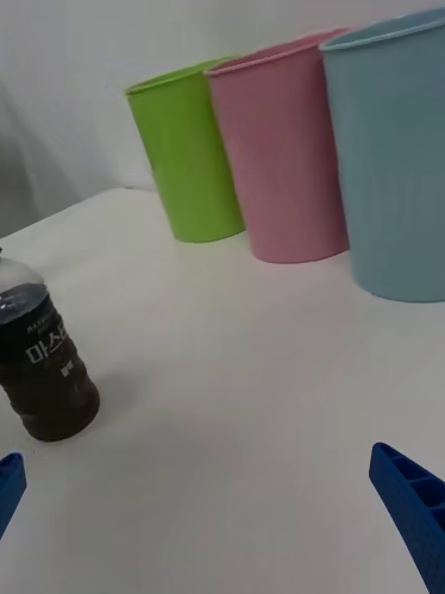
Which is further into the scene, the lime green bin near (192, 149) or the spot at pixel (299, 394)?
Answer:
It would be the lime green bin near (192, 149).
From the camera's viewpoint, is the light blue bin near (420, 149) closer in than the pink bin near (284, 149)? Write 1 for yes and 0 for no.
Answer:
1
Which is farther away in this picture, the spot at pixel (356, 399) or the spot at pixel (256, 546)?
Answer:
The spot at pixel (356, 399) is further.
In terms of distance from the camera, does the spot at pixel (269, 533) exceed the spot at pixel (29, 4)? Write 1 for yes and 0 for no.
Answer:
0
